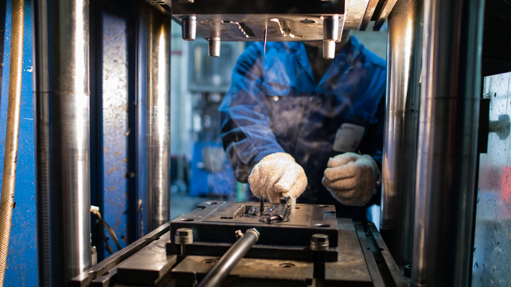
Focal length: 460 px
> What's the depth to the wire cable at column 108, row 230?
Approximately 904 mm.
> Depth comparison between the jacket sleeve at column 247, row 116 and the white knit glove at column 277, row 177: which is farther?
The jacket sleeve.
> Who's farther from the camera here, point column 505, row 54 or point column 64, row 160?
Point column 505, row 54.
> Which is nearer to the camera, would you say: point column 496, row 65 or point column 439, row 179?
Point column 439, row 179.
